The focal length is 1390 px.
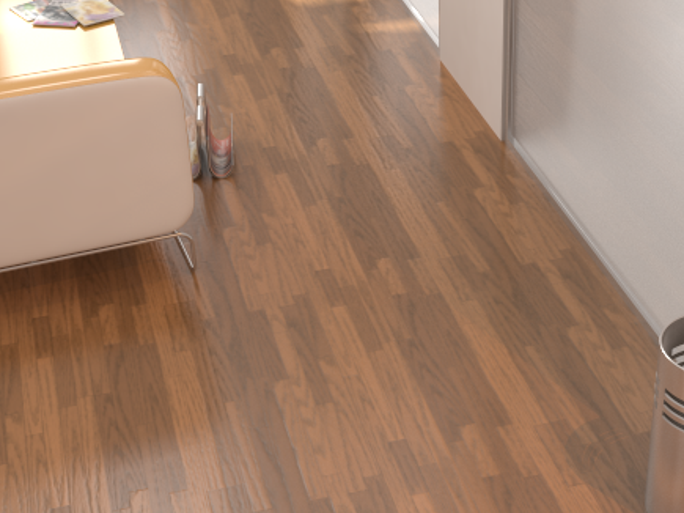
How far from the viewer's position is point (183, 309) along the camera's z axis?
3901 mm

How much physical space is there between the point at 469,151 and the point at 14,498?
2003 millimetres

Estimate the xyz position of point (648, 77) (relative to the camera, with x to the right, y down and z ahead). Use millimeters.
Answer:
(768, -447, 3456)

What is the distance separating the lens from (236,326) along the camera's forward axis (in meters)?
3.82

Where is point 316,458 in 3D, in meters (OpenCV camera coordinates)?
(-0.06, 0.48, 3.34)

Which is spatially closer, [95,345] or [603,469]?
[603,469]

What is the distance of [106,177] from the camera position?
3.77 meters

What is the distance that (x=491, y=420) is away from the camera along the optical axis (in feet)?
11.2

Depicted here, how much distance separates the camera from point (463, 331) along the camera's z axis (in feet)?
12.3

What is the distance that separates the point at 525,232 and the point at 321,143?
2.88ft

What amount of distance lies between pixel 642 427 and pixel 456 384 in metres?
0.48

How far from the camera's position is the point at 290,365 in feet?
12.0

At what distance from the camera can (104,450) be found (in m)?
3.40

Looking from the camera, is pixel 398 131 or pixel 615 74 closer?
pixel 615 74

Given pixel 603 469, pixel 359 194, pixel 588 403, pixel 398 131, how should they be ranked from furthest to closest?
pixel 398 131 → pixel 359 194 → pixel 588 403 → pixel 603 469

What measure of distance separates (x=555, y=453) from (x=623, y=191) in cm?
82

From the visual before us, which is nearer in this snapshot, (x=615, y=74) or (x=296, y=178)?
(x=615, y=74)

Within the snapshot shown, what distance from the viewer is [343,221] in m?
4.27

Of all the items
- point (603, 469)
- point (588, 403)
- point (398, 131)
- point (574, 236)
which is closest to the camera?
point (603, 469)

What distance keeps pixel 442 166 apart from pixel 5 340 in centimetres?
153

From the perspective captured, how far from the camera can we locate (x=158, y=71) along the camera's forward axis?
369 centimetres

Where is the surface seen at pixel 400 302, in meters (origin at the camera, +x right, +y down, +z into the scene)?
(0.16, 0.13, 3.88)

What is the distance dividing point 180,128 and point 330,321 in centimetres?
66
